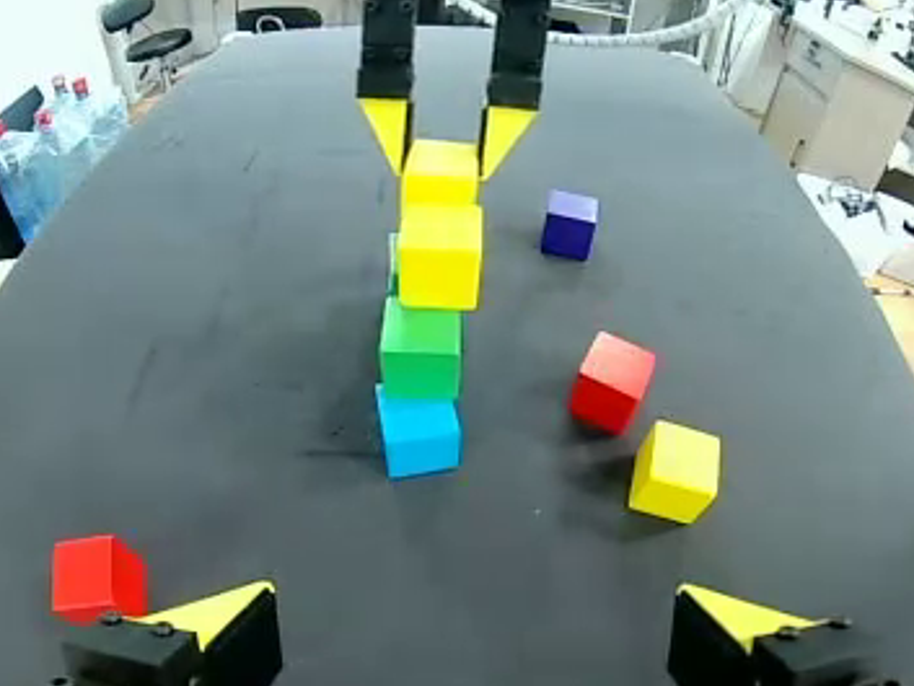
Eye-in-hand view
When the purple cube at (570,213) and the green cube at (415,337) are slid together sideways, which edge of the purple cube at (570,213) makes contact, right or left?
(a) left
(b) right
a
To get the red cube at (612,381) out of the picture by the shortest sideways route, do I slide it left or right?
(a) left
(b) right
b
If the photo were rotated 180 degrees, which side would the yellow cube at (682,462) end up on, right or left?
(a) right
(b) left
b
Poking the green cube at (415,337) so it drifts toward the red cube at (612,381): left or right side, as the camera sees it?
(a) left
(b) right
a
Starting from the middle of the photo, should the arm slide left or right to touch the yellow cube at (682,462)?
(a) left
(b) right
b
